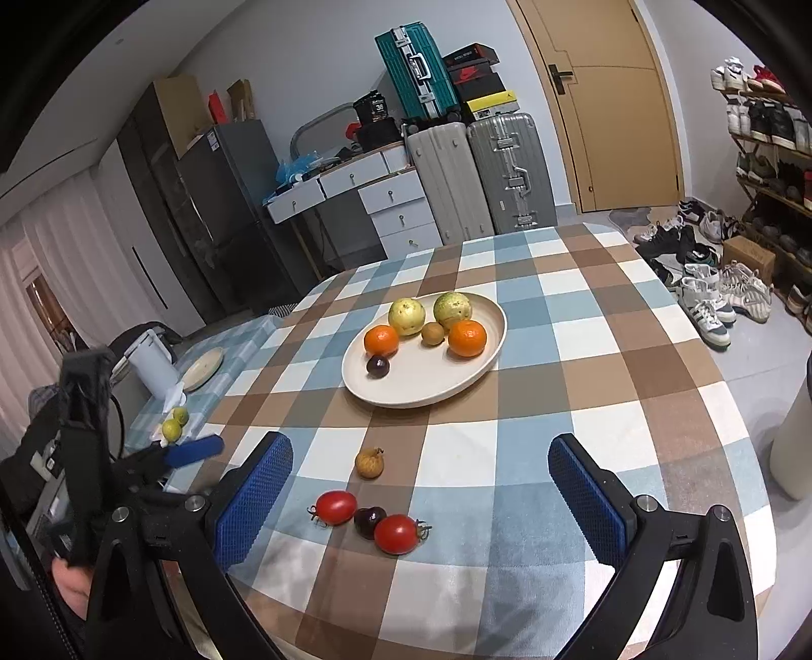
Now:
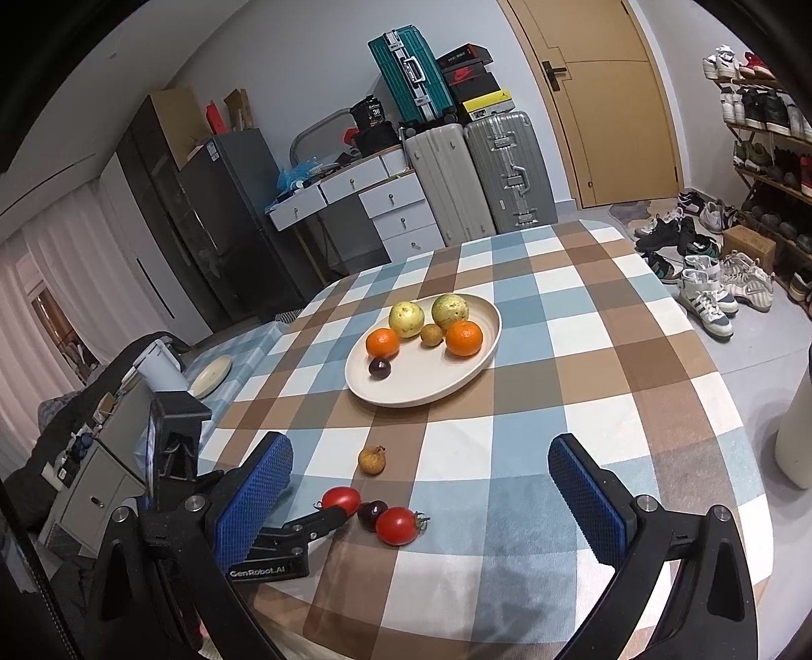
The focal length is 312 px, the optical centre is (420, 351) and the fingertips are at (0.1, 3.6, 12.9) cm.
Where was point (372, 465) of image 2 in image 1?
[370, 468]
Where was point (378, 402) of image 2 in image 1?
[376, 402]
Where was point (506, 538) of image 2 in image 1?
[512, 548]
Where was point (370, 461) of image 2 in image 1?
[368, 464]
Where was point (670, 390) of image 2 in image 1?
[677, 398]
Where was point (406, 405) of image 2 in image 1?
[406, 406]
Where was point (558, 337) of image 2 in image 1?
[564, 341]
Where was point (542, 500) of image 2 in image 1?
[550, 509]
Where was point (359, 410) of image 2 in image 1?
[356, 409]
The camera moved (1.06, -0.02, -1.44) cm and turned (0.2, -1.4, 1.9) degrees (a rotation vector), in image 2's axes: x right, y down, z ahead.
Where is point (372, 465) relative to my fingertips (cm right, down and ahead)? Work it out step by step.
Same point in image 1: (370, 468)
Lens distortion: small
Corrected for the turn = (370, 468) rotated by (-0.2, 1.4, -1.9) degrees = (382, 470)
Disparity in x = 382 - 372 = 10 px
Pixels from centre = 382 - 420 = -38 px
Depth = (focal length * move right - pixels from centre * move ahead) / disparity = (312 * 1.06 - (-38) * (-1.44)) / 10 = (330.72 - 54.72) / 10 = 276 / 10 = 27.6 cm
Right of the camera: about -4.5 cm
Down from the camera: about 10.7 cm
Offset = (right, down, depth) - fingertips = (-4.5, 10.7, 27.6) - (0.1, 3.6, 12.9) = (-4.6, 7.1, 14.7) cm
Is that point where the fingertips would close? no
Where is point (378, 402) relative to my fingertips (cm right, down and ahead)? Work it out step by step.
Same point in image 1: (376, 402)
Lens distortion: small
Corrected for the turn = (376, 402) rotated by (-0.2, 1.4, -1.9) degrees = (385, 404)
Disparity in x = 385 - 378 = 7 px, too small to triangulate
Estimated depth: about 32.9 cm
Right of the camera = (x - centre x) * depth / focal length = (378 - 420) * 32.9 / 312 = -4.4 cm
Down from the camera = (y - centre y) * depth / focal length = (402 - 351) * 32.9 / 312 = 5.4 cm
Offset = (right, down, depth) - fingertips = (-4.4, 5.4, 32.9) - (0.1, 3.6, 12.9) = (-4.5, 1.8, 20.0) cm
Is that point where the fingertips would close? no
